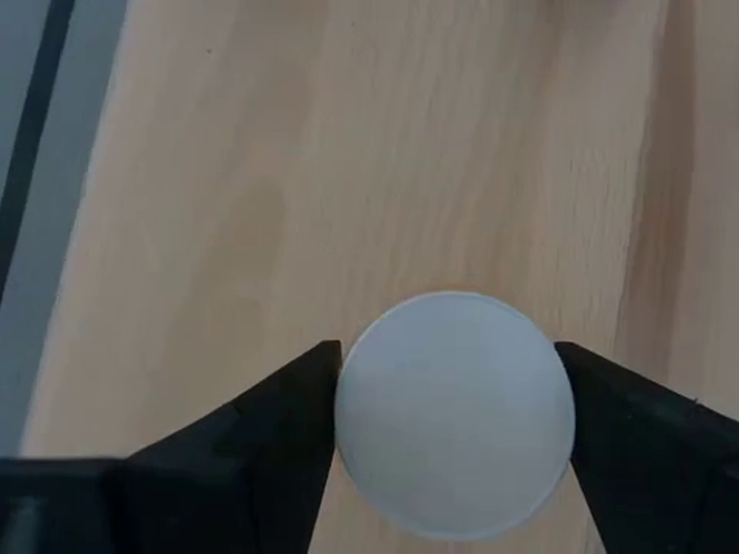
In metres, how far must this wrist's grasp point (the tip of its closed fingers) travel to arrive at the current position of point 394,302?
0.059

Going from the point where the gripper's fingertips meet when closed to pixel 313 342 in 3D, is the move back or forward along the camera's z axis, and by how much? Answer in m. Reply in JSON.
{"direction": "forward", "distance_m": 0.060}

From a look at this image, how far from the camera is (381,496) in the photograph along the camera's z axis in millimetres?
85

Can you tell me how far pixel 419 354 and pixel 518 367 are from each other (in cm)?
1.7

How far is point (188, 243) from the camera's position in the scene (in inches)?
7.07

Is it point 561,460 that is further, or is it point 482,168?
point 482,168

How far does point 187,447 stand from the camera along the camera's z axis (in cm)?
6.4

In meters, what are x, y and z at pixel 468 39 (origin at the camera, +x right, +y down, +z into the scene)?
(0.035, -0.082, 0.171)

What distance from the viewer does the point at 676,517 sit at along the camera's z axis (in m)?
0.063

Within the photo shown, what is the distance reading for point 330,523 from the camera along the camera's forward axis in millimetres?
161

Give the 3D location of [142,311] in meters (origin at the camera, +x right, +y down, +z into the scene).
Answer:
(-0.078, 0.012, 0.180)

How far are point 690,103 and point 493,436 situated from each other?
30.6 cm

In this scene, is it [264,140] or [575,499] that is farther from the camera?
[264,140]

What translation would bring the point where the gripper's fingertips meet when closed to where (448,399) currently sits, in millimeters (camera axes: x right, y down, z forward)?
(-5, 1, -23)

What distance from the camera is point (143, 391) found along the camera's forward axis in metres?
0.176

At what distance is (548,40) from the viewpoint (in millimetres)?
165

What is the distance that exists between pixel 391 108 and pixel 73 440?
159 mm

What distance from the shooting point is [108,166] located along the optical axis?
0.187 meters

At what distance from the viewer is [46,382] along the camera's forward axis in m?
0.182

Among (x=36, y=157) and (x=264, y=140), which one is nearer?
(x=264, y=140)

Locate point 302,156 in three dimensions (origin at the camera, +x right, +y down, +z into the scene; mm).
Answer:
(-23, -42, 176)

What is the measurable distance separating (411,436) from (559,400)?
0.027 meters

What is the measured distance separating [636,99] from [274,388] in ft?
0.492

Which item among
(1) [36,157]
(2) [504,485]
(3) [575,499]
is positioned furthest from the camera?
(1) [36,157]

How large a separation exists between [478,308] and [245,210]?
11.2 centimetres

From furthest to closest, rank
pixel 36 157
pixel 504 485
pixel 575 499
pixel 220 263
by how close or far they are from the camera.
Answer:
pixel 36 157 > pixel 220 263 > pixel 575 499 > pixel 504 485

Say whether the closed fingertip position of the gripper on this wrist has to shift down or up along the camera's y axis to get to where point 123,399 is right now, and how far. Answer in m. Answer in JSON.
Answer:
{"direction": "down", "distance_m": 0.022}
